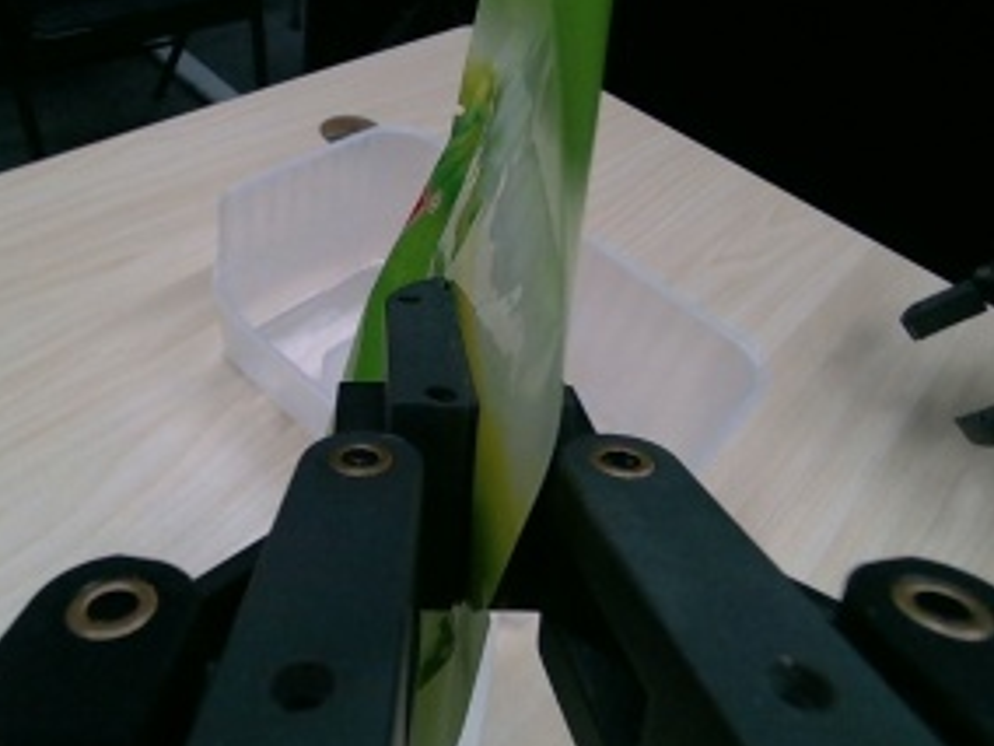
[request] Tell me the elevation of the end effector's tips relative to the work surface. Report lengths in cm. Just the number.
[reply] 23.0
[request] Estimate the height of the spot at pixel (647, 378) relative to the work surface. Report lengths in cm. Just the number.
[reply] 4.6
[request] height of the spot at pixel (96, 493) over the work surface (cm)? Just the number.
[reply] 0.0
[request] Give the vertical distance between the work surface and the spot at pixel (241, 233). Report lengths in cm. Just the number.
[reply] 6.6
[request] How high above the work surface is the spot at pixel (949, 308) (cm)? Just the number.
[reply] 6.3
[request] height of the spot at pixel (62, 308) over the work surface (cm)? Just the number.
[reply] 0.0
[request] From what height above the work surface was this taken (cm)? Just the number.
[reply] 31.0
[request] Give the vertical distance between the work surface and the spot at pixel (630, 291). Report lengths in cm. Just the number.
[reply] 8.3
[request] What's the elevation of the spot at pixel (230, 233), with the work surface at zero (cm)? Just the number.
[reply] 7.0
